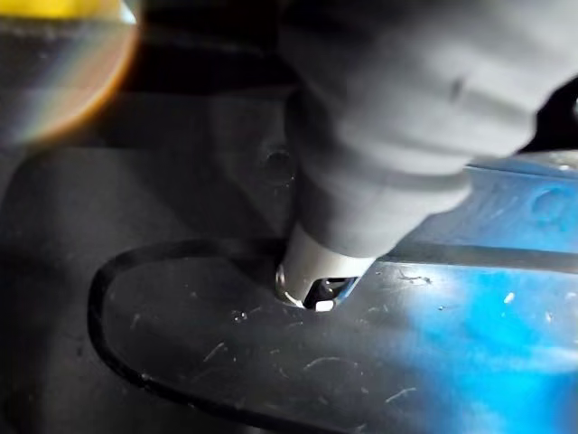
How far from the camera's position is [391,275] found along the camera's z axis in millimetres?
123

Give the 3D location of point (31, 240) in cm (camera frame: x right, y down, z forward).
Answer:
(-12.0, 0.7, 12.1)

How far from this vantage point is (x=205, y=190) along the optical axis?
0.122 meters

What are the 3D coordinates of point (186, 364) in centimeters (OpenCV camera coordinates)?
(-5.1, 6.6, 12.6)

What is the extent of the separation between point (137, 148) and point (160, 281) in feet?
0.199

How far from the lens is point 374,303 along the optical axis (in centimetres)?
12.5

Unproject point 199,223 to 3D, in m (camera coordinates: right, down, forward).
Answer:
(-0.044, 0.000, 0.123)

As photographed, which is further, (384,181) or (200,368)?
(200,368)

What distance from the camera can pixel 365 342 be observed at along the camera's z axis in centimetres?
12.5

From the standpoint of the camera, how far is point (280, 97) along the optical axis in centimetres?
11.6

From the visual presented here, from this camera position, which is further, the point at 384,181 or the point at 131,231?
the point at 131,231

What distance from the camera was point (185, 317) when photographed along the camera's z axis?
125mm

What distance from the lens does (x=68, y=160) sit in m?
0.121

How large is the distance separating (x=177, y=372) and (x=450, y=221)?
0.469 ft

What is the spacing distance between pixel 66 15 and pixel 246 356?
164 mm

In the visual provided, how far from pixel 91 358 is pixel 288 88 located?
0.150 m

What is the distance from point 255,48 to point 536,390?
0.201m

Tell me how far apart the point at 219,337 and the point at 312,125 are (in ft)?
0.347

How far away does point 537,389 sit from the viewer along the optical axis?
0.127 m

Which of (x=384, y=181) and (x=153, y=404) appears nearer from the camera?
(x=384, y=181)

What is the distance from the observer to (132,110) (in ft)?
0.393
